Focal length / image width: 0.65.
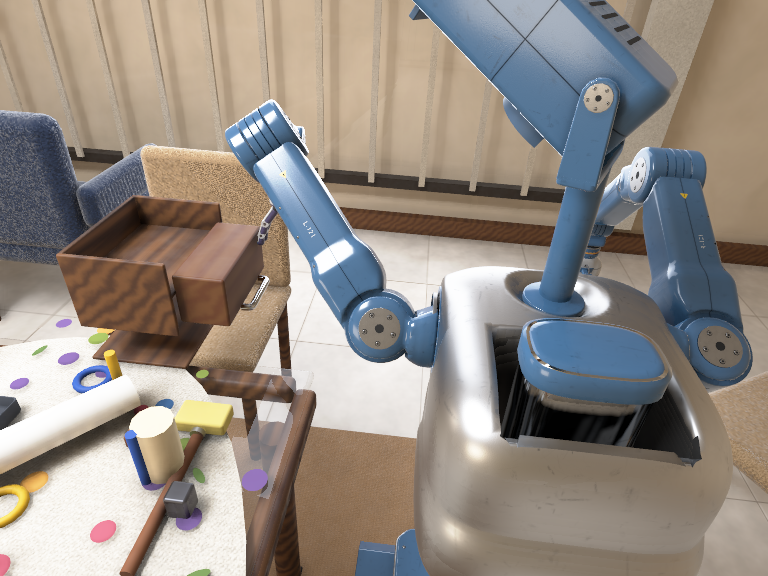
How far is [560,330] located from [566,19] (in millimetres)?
295

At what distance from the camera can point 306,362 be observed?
2255 mm

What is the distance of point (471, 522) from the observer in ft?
1.668

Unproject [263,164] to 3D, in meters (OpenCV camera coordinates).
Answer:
(-0.173, -0.177, 0.722)

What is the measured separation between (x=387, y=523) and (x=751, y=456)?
1.054 m

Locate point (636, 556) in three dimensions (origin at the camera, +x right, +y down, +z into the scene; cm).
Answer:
(25.0, 26.5, 49.7)

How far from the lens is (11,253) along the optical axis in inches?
82.41

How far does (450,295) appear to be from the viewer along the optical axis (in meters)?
0.659

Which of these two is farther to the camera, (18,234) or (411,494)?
(18,234)

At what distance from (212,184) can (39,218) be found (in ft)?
2.752

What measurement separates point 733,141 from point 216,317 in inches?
124.16

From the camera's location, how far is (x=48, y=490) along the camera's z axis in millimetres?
872

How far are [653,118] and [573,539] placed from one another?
9.110 feet

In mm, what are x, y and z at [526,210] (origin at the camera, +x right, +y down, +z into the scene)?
(929, -505, 3281)

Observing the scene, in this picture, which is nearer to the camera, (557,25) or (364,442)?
(557,25)

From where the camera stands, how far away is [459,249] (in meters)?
3.193

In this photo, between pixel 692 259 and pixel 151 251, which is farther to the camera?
pixel 151 251

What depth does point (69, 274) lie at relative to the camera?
1.012 meters

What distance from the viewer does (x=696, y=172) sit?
2.662 ft

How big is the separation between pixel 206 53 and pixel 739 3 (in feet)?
9.178

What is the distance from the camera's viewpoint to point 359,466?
1.802m

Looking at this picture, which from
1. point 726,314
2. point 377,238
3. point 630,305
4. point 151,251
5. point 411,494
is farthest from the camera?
point 377,238

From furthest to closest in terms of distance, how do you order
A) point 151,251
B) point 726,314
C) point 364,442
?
1. point 364,442
2. point 151,251
3. point 726,314
